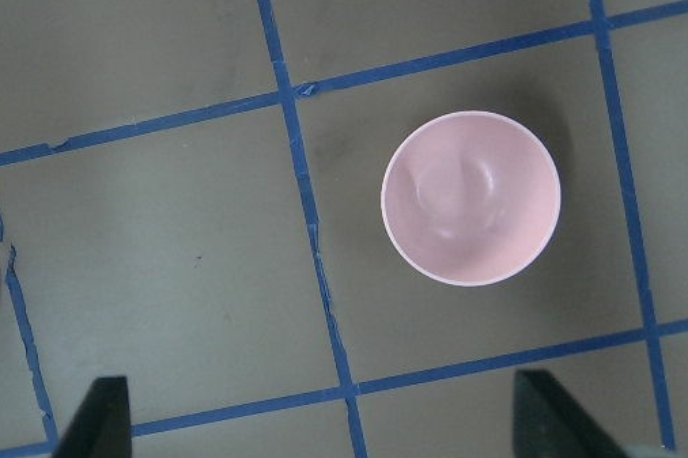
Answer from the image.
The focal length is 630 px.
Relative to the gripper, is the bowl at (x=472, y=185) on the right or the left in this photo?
right
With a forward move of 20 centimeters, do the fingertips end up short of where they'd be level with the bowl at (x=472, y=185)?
yes
